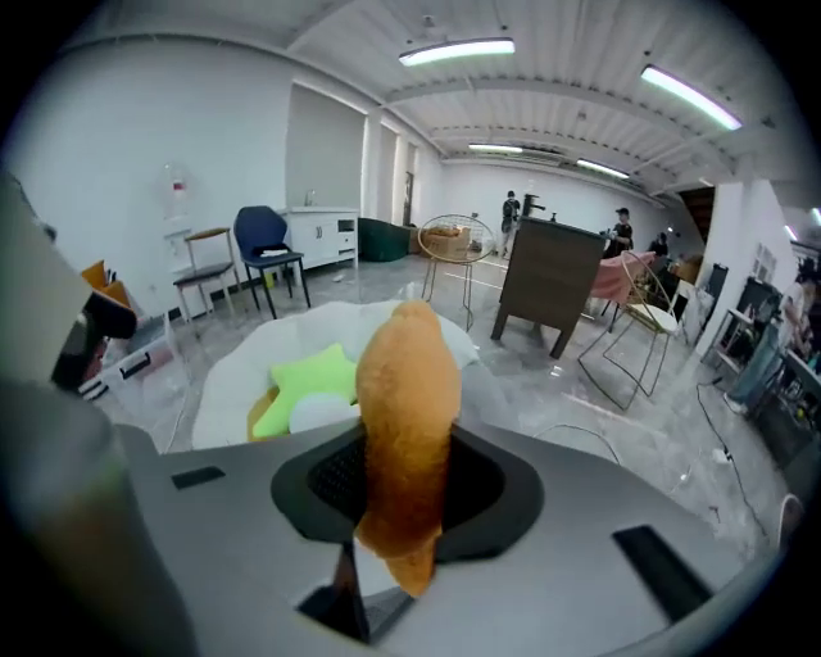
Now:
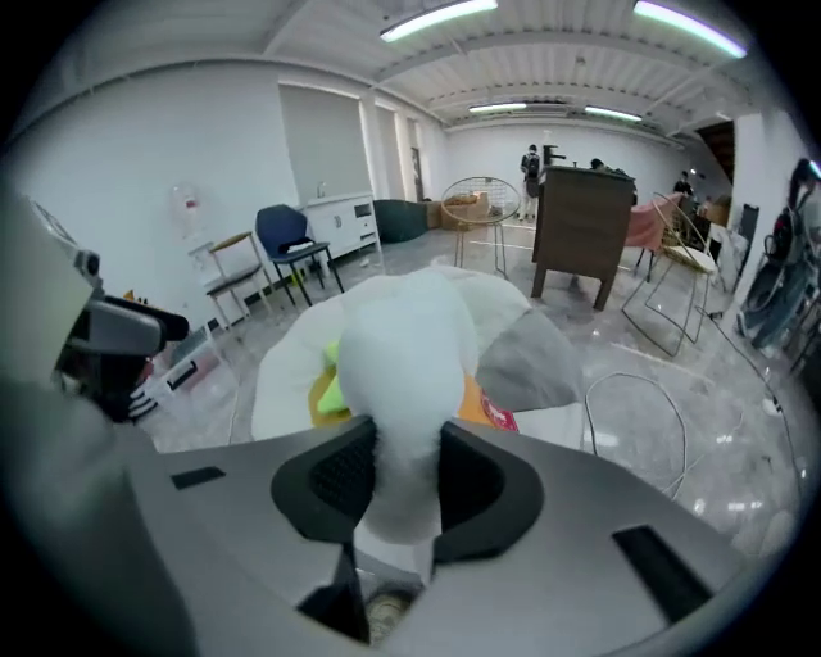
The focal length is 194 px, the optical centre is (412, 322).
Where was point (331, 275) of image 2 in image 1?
[301, 285]
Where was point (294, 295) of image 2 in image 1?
[260, 300]
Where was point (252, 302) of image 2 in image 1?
[217, 298]
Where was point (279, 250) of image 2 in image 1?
[252, 253]
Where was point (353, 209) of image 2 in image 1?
[336, 223]
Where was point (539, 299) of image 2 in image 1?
[497, 341]
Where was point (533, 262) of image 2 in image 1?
[499, 302]
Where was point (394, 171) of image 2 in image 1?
[386, 192]
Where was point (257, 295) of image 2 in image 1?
[222, 293]
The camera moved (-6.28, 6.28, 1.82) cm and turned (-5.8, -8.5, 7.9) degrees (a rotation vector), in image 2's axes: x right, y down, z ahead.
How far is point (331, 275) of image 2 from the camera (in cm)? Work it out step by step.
Match in image 1: (301, 285)
Lens distortion: too large to triangulate
Depth ≈ 200.4 cm
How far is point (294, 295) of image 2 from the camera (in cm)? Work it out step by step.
Match in image 1: (260, 300)
Lens distortion: too large to triangulate
Depth ≈ 169.6 cm
